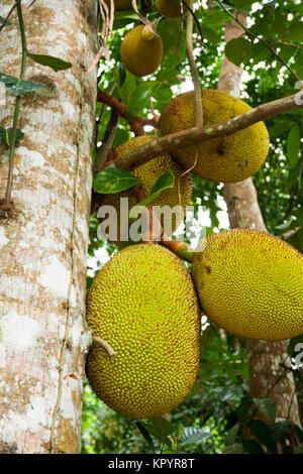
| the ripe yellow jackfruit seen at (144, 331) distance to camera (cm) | 150 |
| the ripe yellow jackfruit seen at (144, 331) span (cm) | 36 |
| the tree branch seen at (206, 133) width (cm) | 3 |
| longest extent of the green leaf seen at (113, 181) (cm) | 10 |
